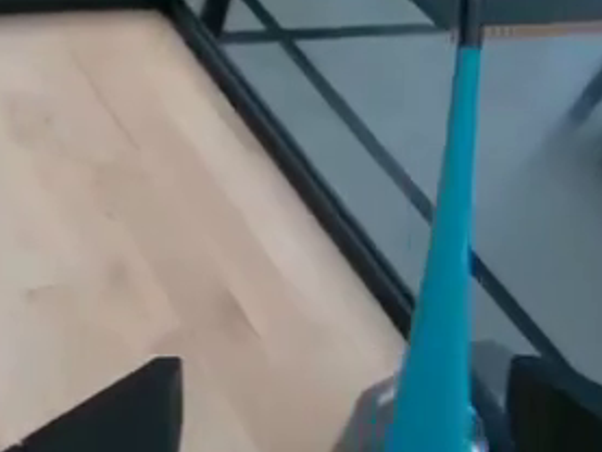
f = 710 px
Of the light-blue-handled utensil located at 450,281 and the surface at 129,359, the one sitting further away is the surface at 129,359.
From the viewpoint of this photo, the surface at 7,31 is 64.4 centimeters away.
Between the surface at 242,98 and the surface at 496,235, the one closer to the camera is the surface at 242,98.
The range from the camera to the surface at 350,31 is 275.0 centimeters.
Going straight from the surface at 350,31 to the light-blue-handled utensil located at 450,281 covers 271.7 centimeters.
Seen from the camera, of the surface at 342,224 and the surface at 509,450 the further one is the surface at 342,224.
